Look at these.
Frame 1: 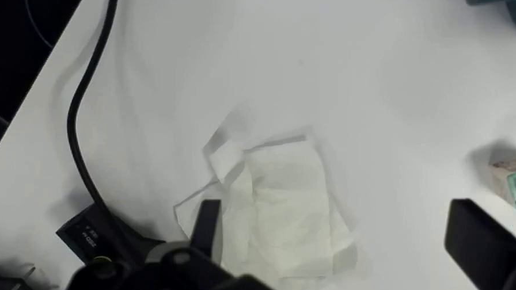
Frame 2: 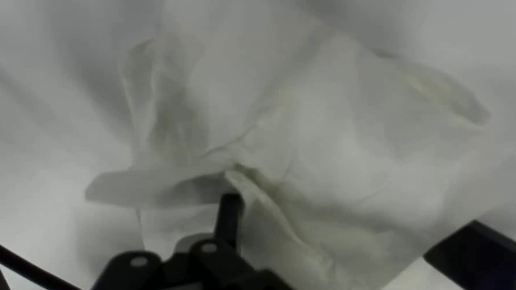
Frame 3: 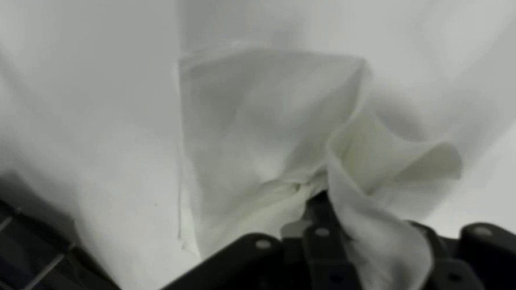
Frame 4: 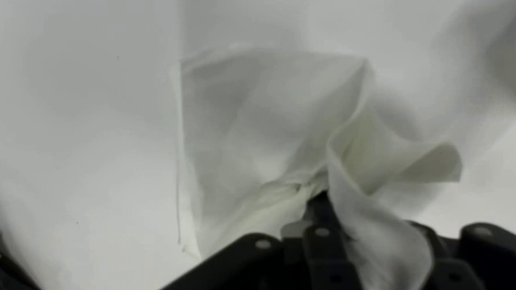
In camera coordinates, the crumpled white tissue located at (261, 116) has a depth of 6.6 in.
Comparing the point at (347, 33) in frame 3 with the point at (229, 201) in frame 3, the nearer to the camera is the point at (347, 33) in frame 3.
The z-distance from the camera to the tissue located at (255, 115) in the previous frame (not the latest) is 6.6 in.
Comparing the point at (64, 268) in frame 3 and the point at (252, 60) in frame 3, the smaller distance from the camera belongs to the point at (252, 60) in frame 3.
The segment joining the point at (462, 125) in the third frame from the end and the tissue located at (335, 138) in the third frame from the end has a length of 1.6 in.
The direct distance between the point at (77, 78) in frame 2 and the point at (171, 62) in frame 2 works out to 1.8 in.
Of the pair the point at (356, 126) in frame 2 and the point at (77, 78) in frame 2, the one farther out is the point at (77, 78) in frame 2.
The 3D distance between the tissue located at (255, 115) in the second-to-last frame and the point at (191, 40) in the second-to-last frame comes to 1.5 in.
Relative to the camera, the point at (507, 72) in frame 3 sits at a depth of 5.3 in.
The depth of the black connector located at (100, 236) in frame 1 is 13.4 in.
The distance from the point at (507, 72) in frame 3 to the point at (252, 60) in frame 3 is 3.3 in.
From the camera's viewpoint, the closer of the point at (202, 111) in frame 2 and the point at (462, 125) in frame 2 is the point at (462, 125) in frame 2.
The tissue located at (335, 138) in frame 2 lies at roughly 5.8 in from the camera.
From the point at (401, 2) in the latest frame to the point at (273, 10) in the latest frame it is 1.7 in.
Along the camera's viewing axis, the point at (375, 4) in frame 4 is 5.5 in out.
